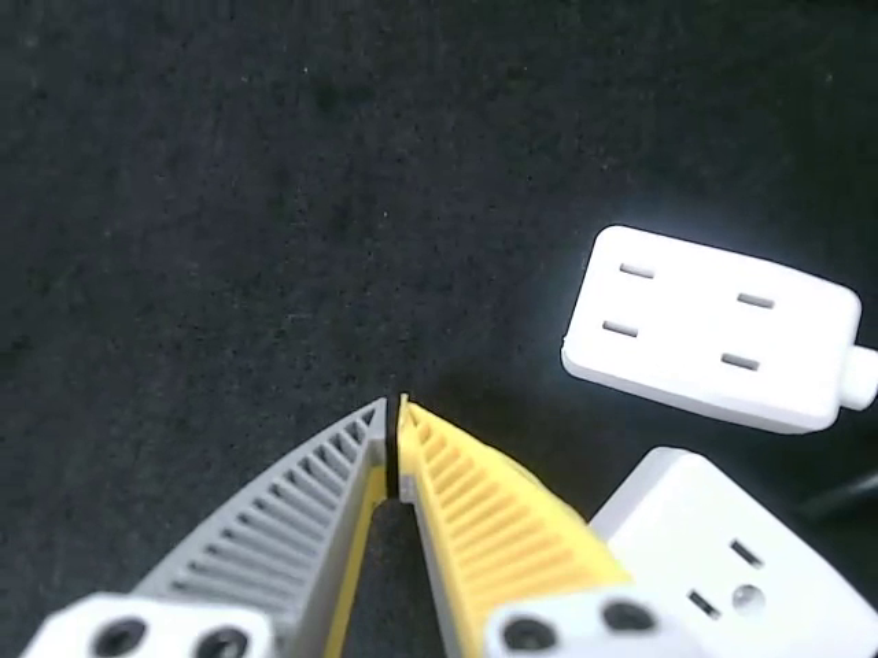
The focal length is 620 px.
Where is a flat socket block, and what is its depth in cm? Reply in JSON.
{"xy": [714, 331], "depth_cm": 11.7}
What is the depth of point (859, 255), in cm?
13.9
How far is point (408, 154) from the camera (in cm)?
14.7
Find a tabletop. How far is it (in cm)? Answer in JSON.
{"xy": [207, 165], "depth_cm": 14.9}
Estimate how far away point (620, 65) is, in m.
0.15
